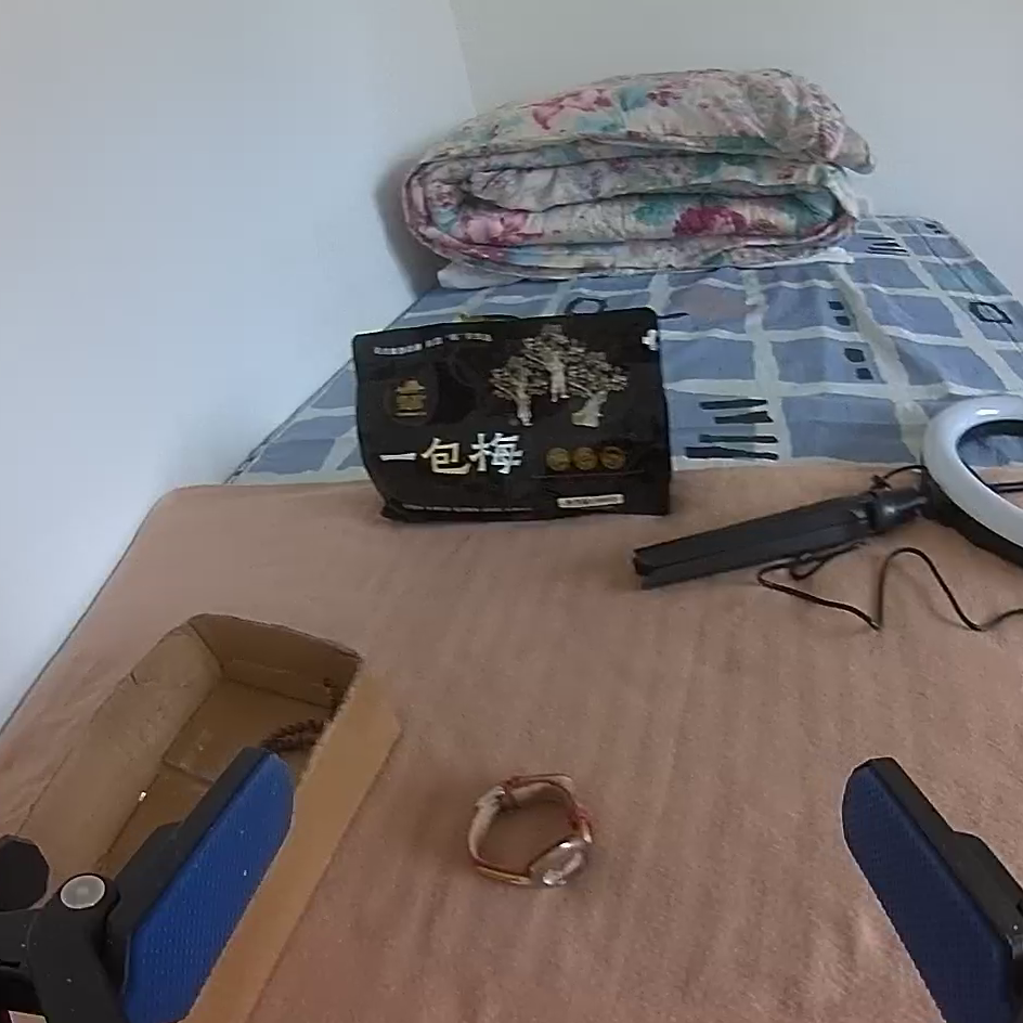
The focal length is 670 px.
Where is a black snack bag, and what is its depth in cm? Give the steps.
Position in the image: (519, 436)
Edges: (506, 317), (517, 519)
Size in pixels = √((517 − 506)² + (519 − 317)²) = 202 px
True size ≈ 15.1 cm
Depth = focal length × true size / size in pixels = 670 × 15.1 / 202 = 50.1 cm
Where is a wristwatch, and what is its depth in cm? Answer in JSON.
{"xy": [532, 844], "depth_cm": 31.1}
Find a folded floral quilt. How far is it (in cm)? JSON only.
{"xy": [633, 170], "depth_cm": 90.8}
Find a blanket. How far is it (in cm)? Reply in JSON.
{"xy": [774, 728], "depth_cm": 33.9}
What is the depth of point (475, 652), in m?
0.42
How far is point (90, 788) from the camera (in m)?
0.32
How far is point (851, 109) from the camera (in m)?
1.09
